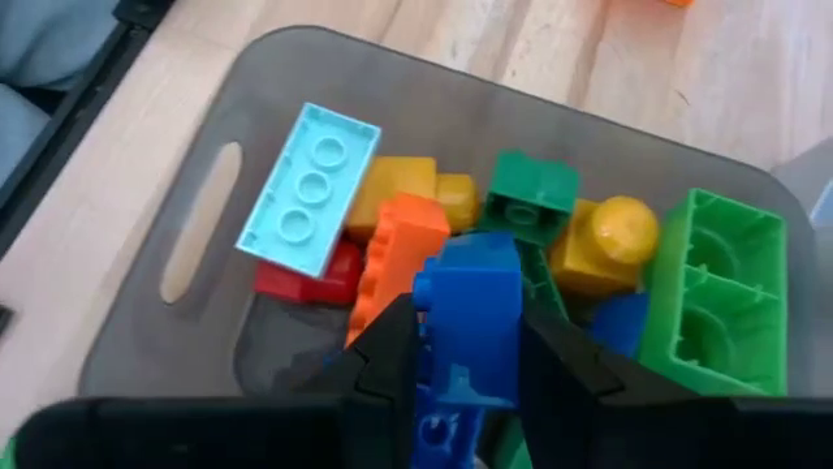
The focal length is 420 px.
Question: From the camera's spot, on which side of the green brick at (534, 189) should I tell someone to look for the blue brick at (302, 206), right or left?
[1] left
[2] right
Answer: 1

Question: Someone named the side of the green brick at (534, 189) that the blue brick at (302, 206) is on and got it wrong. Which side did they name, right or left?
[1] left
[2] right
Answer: 2

